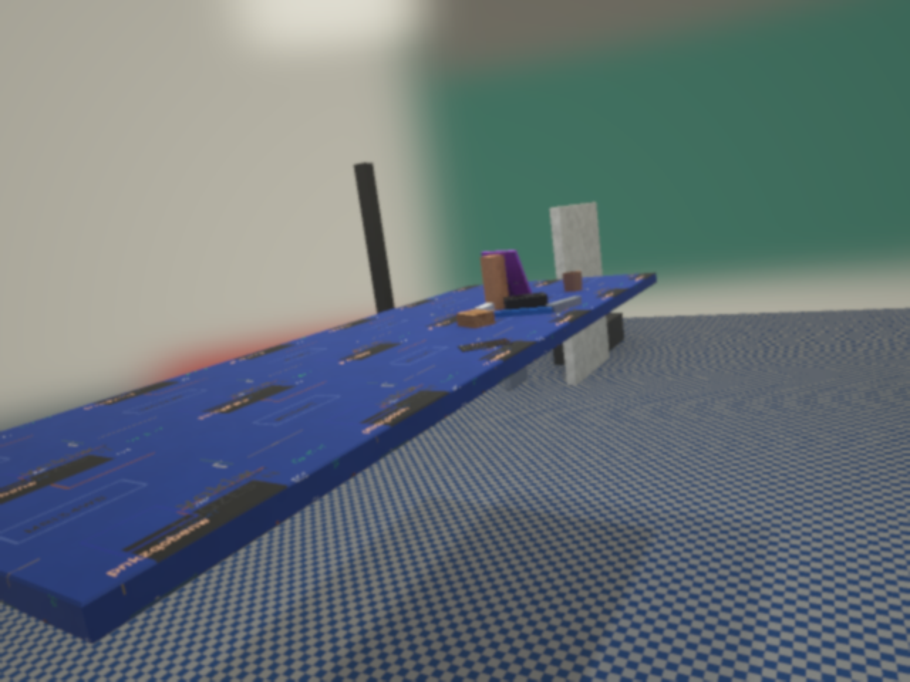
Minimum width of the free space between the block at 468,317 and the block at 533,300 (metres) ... 0.072
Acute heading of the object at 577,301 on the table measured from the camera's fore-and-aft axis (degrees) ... 48
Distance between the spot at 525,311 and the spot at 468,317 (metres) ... 0.133
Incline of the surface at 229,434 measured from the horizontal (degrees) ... 0
